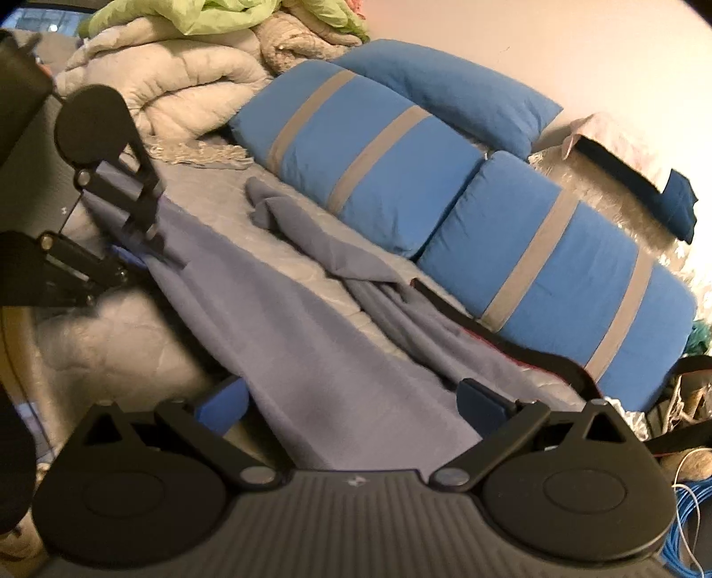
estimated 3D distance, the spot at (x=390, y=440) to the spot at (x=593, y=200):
70.9 cm
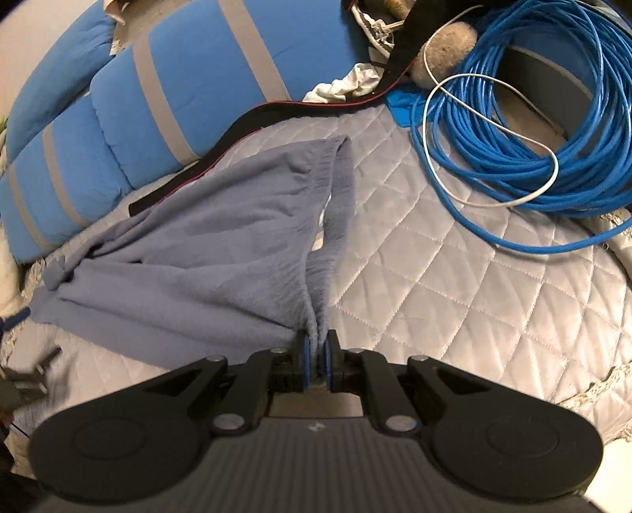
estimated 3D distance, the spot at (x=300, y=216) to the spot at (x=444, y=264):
13.6 cm
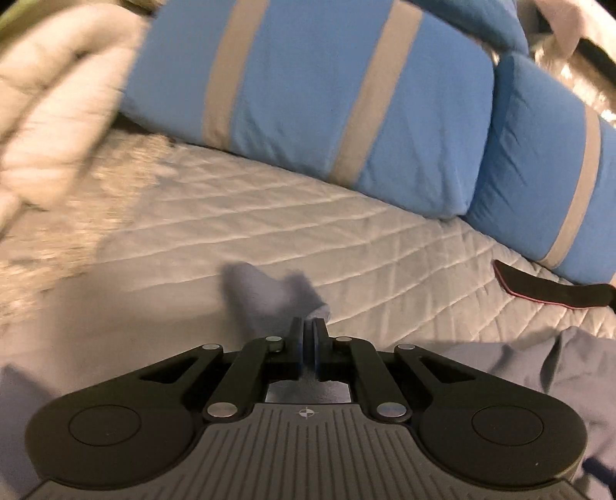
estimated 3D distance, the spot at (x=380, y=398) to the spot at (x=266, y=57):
39.9 cm
